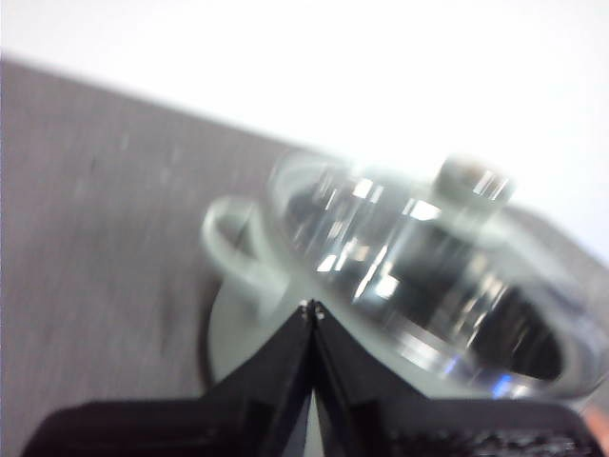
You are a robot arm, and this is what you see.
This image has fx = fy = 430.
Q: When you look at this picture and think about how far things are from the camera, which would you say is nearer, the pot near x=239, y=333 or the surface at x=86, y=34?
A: The pot near x=239, y=333.
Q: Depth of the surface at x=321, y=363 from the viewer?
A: 10.2 centimeters.
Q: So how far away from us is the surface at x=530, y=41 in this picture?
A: 84.1 centimeters.
